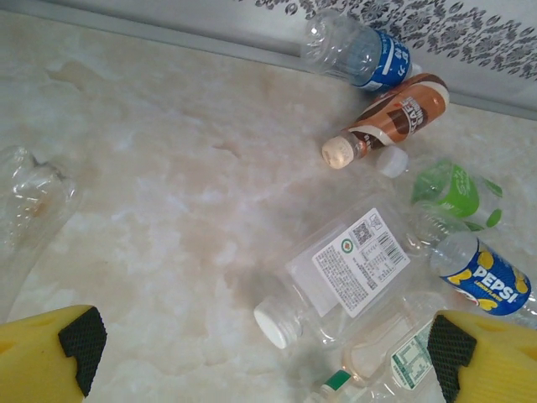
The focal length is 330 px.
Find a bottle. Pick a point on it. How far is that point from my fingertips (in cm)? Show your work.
Where the fingertips would meet: at (265, 324), depth ≈ 9.4 cm
Bottle: at (401, 111), depth ≈ 35.2 cm
Forward = object depth - fingertip depth = 35.2 - 9.4 = 25.8 cm
Right of the fingertips ≈ 14.8 cm
Down from the fingertips ≈ -13.4 cm
Total distance = sqrt(forward^2 + right^2 + down^2) = sqrt(25.8^2 + 14.8^2 + (-13.4)^2) = 32.6 cm
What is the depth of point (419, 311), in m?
0.293
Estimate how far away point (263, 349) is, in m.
0.287
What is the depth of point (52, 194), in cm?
26.7
